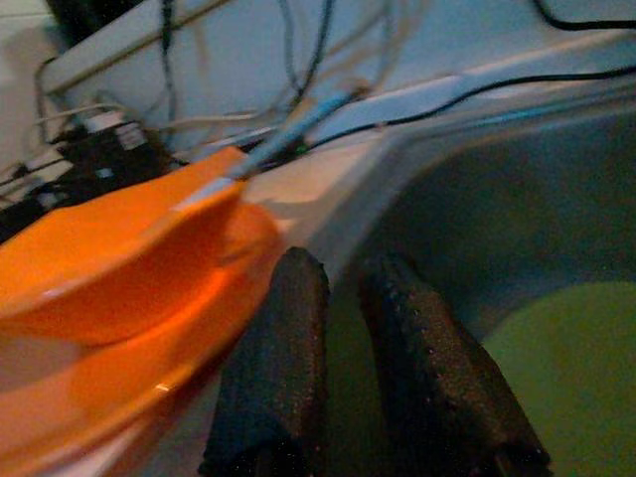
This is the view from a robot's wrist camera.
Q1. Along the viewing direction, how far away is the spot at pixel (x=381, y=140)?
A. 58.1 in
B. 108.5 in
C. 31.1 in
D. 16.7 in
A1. D. 16.7 in

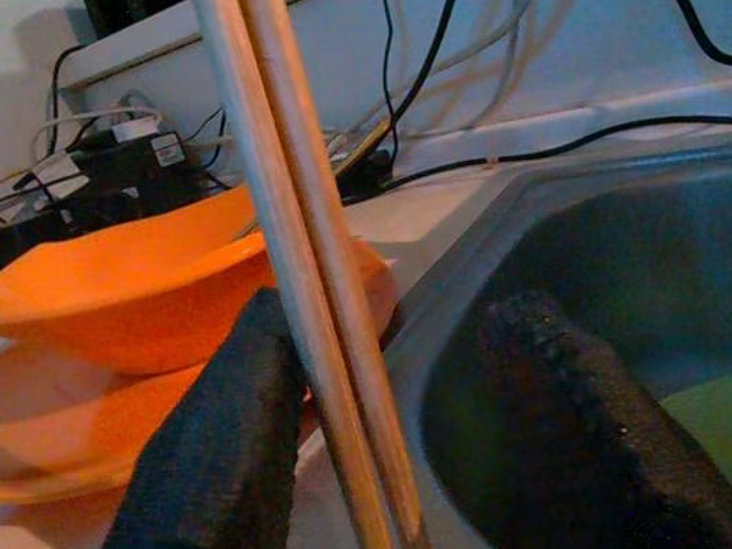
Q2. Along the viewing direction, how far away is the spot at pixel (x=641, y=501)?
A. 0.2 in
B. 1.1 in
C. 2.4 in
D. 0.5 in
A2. C. 2.4 in

